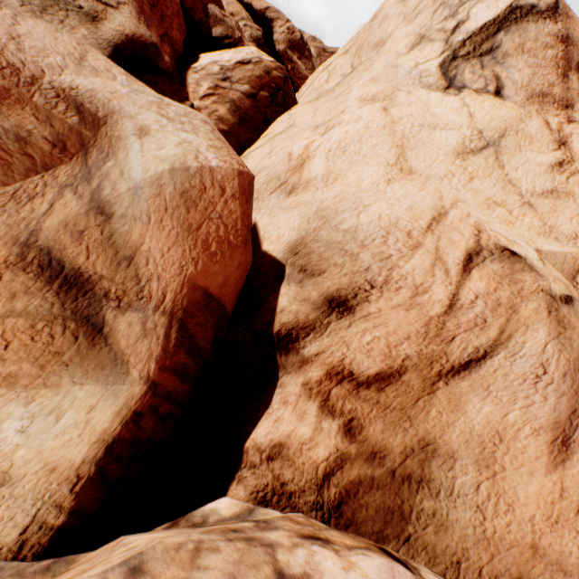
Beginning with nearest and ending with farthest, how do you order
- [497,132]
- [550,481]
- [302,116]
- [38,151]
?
[550,481] < [38,151] < [497,132] < [302,116]

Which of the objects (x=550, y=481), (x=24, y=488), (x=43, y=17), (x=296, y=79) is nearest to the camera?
(x=24, y=488)

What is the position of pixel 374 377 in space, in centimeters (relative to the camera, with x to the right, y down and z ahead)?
(103, 106, 349)

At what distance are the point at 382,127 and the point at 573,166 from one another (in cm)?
350

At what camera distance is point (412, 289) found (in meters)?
3.80

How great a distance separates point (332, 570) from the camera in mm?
2324

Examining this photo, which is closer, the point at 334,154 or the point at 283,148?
the point at 334,154

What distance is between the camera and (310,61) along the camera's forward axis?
28047 mm

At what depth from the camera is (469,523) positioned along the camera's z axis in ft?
10.4

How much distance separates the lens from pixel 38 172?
3.89 m

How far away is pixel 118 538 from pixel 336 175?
18.0 feet

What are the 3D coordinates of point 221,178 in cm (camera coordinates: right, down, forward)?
(-81, -132, 344)

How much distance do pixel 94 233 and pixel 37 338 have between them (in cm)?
134

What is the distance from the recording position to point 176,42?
7.43m

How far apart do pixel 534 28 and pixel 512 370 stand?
7.94m

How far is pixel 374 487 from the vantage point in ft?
10.7

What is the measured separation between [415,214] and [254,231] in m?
2.61

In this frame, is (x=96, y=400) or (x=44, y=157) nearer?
(x=96, y=400)

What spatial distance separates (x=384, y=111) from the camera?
5809 mm

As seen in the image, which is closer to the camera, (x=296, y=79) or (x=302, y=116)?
(x=302, y=116)

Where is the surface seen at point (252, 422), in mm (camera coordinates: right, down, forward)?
(-491, 1775, 3877)

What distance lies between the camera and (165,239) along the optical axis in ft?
10.7

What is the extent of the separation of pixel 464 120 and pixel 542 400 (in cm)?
518
